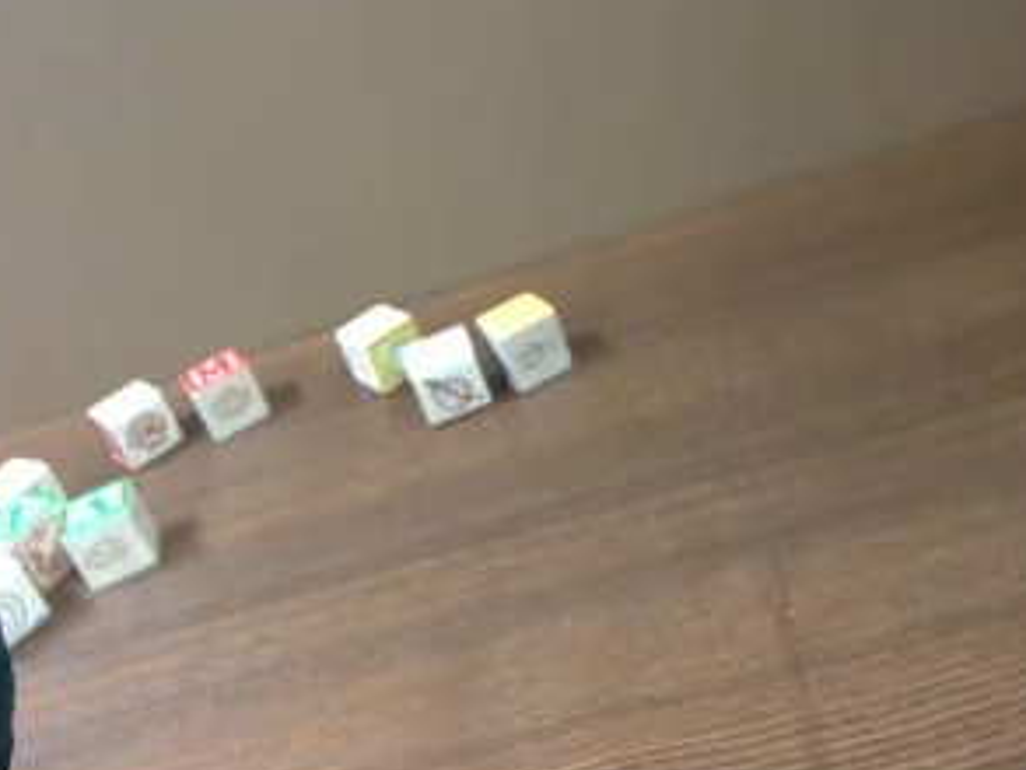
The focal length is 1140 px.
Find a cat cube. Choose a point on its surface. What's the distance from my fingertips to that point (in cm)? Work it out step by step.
Where the fingertips would meet: pixel (558, 689), depth ~ 9.5 cm
Cat cube: pixel (520, 327), depth ~ 51.5 cm
Forward = object depth - fingertip depth = 51.5 - 9.5 = 42.0 cm
Right of the fingertips ~ -1.8 cm
Down from the fingertips ~ -1.0 cm
Distance = sqrt(forward**2 + right**2 + down**2) = sqrt(42.0**2 + (-1.8)**2 + (-1.0)**2) = 42.1 cm
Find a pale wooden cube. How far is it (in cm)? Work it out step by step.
Location: (442, 358)
Edge pixels: (431, 336), (462, 414)
Span in pixels = sqrt((462 - 431)**2 + (414 - 336)**2) = 84 px
Physical span ~ 3.8 cm
Depth = focal length * physical span / span in pixels = 1140 * 3.8 / 84 = 51.6 cm
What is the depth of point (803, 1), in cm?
60.5
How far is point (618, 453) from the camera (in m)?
0.457
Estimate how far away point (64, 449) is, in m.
0.610
